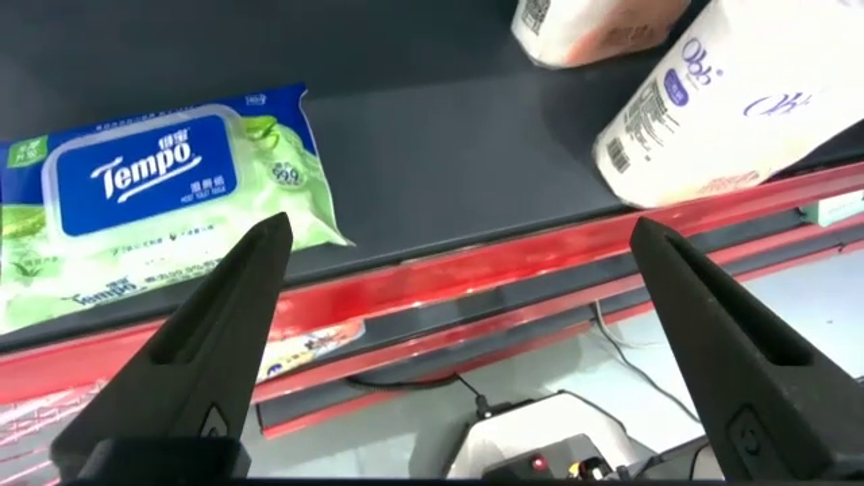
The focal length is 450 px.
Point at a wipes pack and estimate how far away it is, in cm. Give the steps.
Pixel: (137, 195)
Edges: (130, 119), (173, 282)
Apparent size = sqrt((173 - 130)^2 + (282 - 119)^2) = 169 px
Actual size: about 10.4 cm
Depth = focal length * actual size / apparent size = 450 * 10.4 / 169 = 27.7 cm
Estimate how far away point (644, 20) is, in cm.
37.3
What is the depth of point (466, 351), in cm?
107.2
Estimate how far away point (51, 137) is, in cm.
26.9
